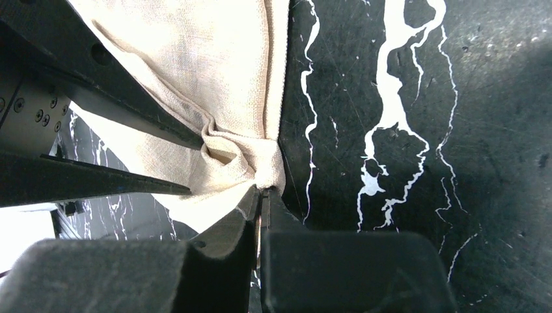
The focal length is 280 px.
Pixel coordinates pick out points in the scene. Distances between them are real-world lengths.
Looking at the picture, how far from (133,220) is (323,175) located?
0.848ft

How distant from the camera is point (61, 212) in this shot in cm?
60.2

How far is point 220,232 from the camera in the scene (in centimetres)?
8.4

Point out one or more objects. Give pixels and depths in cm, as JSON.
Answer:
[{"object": "napkin", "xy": [215, 58], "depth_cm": 15.4}]

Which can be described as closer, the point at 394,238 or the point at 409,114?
the point at 394,238

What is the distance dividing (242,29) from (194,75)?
0.155 feet

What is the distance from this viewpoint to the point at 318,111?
0.412 feet

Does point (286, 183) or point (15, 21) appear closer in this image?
point (15, 21)

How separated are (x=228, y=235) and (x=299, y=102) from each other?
0.241 ft

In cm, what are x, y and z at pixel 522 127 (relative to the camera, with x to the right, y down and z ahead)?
(7.1, -0.9, 8.1)

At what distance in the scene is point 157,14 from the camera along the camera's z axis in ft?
0.584

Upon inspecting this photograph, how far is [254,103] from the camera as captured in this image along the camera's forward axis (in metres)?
0.143

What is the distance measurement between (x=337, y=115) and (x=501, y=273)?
0.258ft

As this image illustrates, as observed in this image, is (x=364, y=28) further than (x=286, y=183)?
No

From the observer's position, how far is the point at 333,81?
118mm

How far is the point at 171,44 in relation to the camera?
6.91 inches

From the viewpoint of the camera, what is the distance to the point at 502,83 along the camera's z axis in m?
0.082

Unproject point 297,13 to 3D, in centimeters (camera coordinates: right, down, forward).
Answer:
(0.9, -6.4, 12.3)
